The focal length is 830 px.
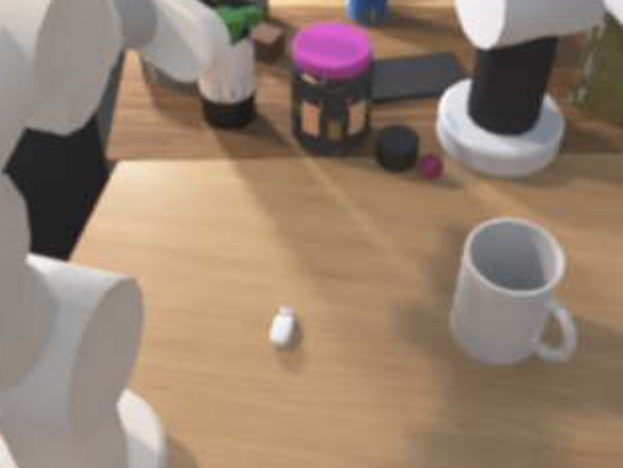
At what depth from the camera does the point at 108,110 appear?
2329mm

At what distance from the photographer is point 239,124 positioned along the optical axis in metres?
0.924

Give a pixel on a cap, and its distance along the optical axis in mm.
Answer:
(397, 148), 866 mm

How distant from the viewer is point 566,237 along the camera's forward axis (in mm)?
825

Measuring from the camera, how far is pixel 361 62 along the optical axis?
0.820m

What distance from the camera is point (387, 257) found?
80.7 cm

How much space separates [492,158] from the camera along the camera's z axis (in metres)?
0.861

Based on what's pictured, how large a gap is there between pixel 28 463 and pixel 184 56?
0.969 ft

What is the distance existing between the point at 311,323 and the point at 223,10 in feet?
0.929

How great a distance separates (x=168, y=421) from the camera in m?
0.694

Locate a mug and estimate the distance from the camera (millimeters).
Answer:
(502, 313), 674 millimeters

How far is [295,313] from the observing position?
0.764m

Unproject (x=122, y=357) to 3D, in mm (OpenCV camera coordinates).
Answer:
(-116, 76, 533)

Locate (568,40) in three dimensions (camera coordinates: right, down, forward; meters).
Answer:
(0.336, -0.252, 1.051)

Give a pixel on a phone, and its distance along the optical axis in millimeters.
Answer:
(415, 76), 983 millimeters
